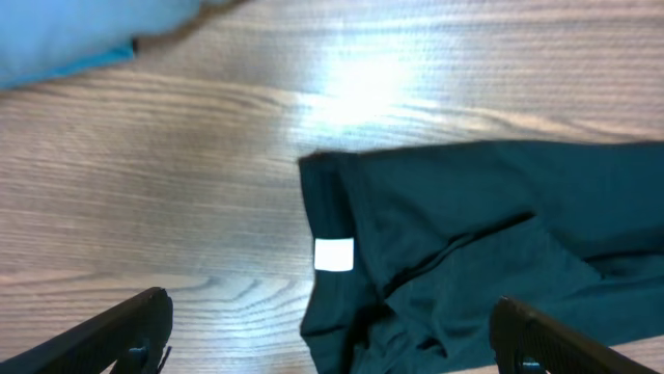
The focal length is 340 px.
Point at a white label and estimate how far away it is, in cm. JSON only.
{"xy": [333, 249], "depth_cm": 29.0}
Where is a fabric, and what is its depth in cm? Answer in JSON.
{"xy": [522, 219], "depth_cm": 30.0}
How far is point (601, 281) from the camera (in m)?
0.318
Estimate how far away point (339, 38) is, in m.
0.259
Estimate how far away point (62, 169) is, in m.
0.257
